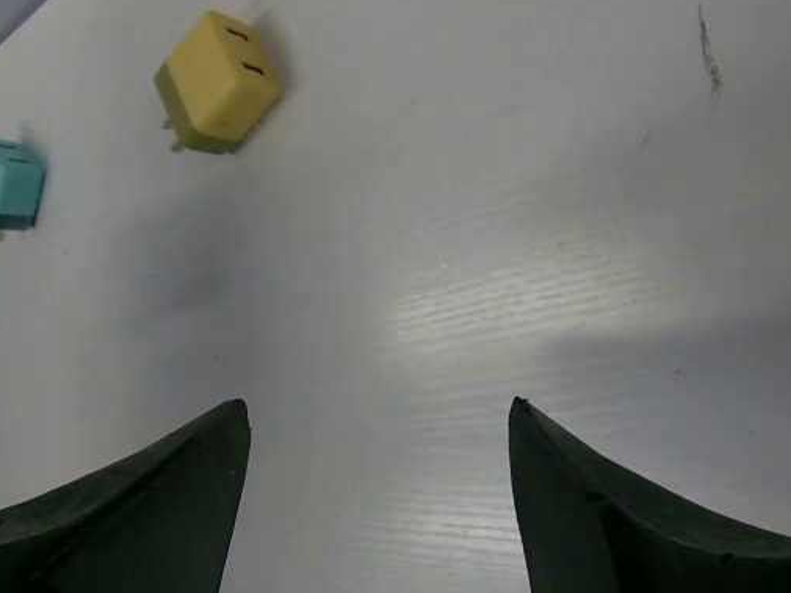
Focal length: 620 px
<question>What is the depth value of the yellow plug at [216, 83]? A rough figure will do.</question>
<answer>25 centimetres</answer>
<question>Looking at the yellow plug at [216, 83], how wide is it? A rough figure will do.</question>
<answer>5 centimetres</answer>
